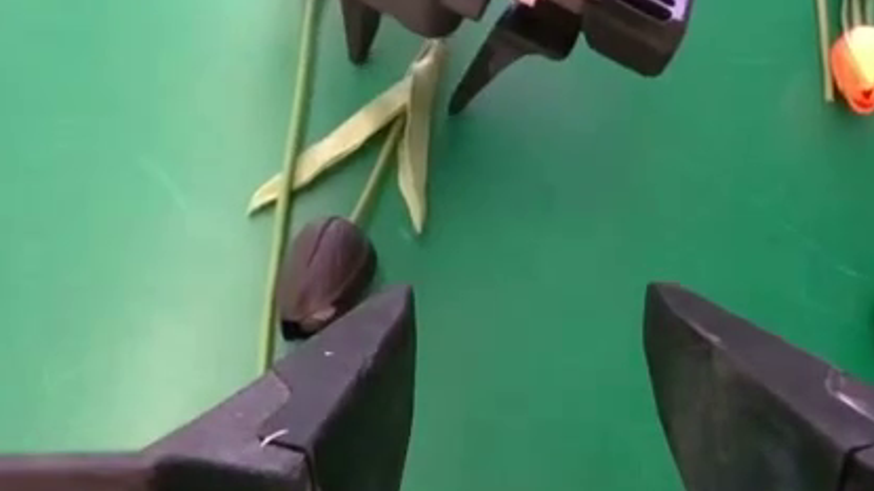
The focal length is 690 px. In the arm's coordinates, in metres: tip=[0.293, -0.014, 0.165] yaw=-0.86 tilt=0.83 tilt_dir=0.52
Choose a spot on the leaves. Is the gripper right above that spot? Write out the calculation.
Leaves: at (413, 146)
Going straight down, the gripper lands at: (405, 445)
Gap right in the image ≈ -0.002 m
Gap up in the image ≈ 0.123 m
Image right, in the arm's axes = (cos(yaw), sin(yaw)) = (cos(-0.86), sin(-0.86)) = (0.652, -0.758)
Image up, in the arm's axes = (-sin(yaw), cos(yaw)) = (0.758, 0.652)
Move = gap right · image right + gap up · image up = -0.002 · (0.652, -0.758) + 0.123 · (0.758, 0.652) = (0.092, 0.082) m
Target = tip + move = (0.293, -0.014) + (0.092, 0.082) = (0.385, 0.068) m
Length of the move = √(0.092² + 0.082²) = 0.123 m
Lined up (within 0.02 m)? 0.123 ≥ 0.02, so no
